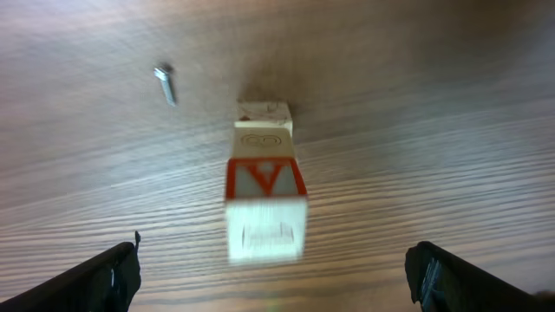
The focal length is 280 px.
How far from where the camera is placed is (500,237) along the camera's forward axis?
26.4 centimetres

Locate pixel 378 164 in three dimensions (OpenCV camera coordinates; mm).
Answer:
(74, 5, 206)

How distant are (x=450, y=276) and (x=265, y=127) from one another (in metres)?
0.10

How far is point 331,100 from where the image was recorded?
0.18 metres

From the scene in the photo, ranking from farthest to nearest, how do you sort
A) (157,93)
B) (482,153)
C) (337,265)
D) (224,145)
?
(337,265) → (482,153) → (224,145) → (157,93)

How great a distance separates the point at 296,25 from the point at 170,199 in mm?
146

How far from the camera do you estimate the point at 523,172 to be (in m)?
0.22

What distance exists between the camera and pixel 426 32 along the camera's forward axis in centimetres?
16.0

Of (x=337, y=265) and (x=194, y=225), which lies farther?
(x=337, y=265)

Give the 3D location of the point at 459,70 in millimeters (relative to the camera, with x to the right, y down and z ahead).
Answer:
(113, -54, 173)

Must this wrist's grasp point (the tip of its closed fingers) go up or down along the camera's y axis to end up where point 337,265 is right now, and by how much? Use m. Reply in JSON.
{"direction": "down", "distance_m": 0.068}

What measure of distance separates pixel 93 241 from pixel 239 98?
16.8 centimetres

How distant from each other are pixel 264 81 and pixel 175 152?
0.247ft

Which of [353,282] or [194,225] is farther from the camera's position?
[353,282]

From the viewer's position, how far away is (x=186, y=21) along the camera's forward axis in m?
0.15

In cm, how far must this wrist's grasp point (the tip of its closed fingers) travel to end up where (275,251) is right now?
1.5

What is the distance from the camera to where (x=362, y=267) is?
0.27 m

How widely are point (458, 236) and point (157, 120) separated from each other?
27.2cm

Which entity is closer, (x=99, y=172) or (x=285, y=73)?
(x=285, y=73)

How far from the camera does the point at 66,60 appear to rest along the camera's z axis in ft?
0.50

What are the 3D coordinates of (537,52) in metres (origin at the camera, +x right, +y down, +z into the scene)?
(0.160, -0.064, 0.172)

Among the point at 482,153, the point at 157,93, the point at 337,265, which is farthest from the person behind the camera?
the point at 337,265

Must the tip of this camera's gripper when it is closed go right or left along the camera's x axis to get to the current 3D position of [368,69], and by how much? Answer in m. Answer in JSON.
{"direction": "right", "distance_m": 0.056}

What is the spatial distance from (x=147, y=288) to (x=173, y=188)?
0.12 m

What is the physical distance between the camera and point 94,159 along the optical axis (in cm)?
18.3

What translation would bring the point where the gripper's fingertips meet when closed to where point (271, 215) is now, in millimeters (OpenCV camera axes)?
(-1, -13, 7)

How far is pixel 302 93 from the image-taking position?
172 mm
